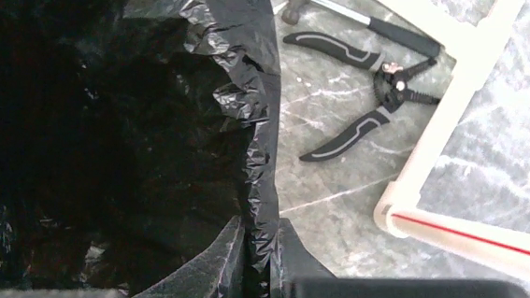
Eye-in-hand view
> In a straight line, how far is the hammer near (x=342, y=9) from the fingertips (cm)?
about 32.6 cm
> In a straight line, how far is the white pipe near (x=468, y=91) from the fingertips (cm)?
about 34.4 cm
